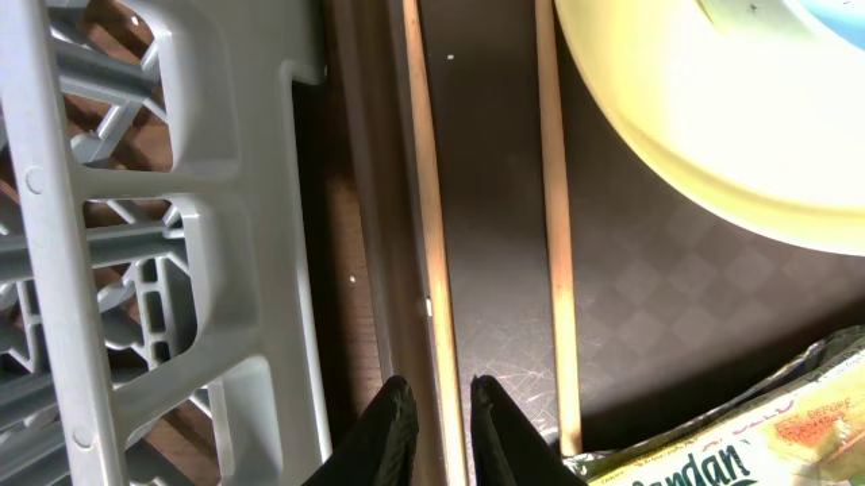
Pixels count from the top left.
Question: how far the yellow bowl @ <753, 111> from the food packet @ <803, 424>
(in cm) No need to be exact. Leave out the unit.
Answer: 10

